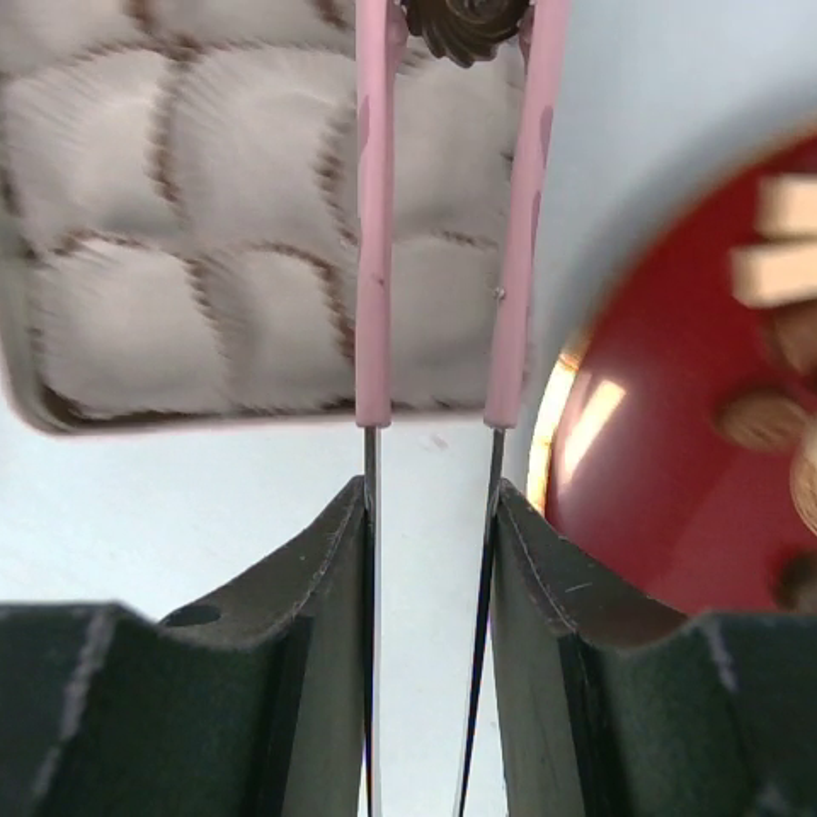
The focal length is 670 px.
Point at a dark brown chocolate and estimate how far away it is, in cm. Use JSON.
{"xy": [759, 421], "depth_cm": 27.4}
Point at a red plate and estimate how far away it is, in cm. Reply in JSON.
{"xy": [685, 511], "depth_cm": 28.6}
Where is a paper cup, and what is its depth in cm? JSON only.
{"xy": [128, 341], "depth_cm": 26.5}
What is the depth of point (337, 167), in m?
0.224
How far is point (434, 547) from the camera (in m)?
0.296
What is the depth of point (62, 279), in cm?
25.2
